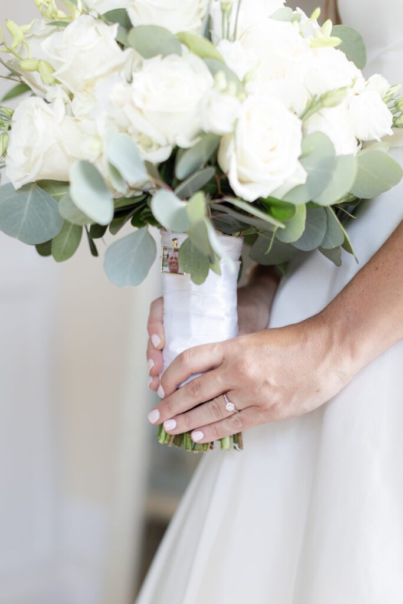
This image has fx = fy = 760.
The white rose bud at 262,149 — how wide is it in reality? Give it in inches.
About 2.2 in.
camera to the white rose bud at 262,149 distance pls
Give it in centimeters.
53.1 cm from the camera.
